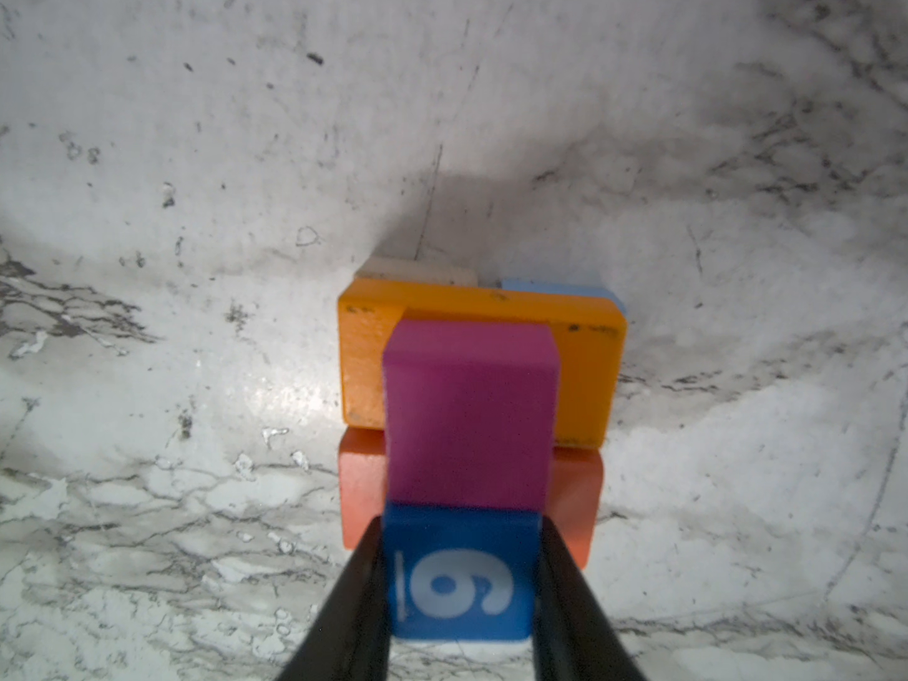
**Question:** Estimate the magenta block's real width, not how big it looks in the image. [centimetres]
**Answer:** 2.9 cm

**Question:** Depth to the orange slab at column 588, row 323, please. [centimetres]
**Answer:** It's 8.2 cm away.

